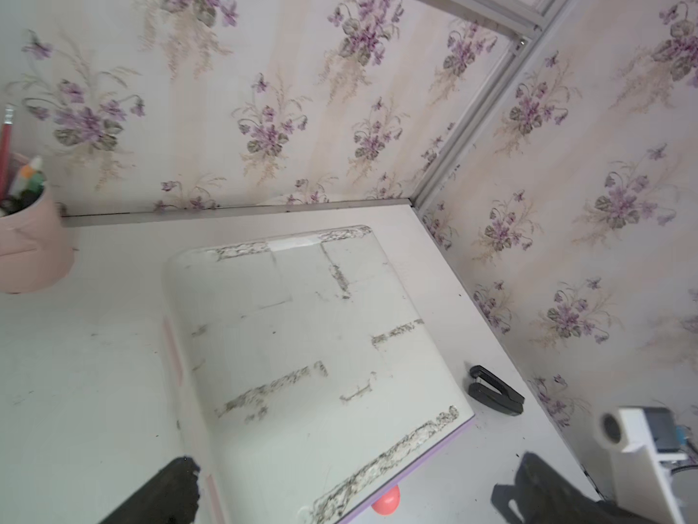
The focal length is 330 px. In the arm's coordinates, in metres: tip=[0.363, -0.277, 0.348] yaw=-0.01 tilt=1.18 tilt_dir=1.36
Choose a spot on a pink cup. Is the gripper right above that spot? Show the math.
Pink cup: at (18, 255)
Spot straight below the gripper: (268, 511)
Offset right in the image ~ -0.260 m
Offset up in the image ~ 0.214 m
Image right, in the arm's axes = (cos(yaw), sin(yaw)) = (cos(-0.01), sin(-0.01)) = (1.000, -0.010)
Image up, in the arm's axes = (-sin(yaw), cos(yaw)) = (0.010, 1.000)
Move = offset right * image right + offset up * image up = -0.260 * (1.000, -0.010) + 0.214 * (0.010, 1.000) = (-0.258, 0.217) m
Target = tip + move = (0.363, -0.277) + (-0.258, 0.217) = (0.105, -0.060) m
Distance to move = sqrt((-0.258)**2 + 0.217**2) = 0.337 m
Lined up (within 0.02 m)? 0.337 >= 0.02, so no
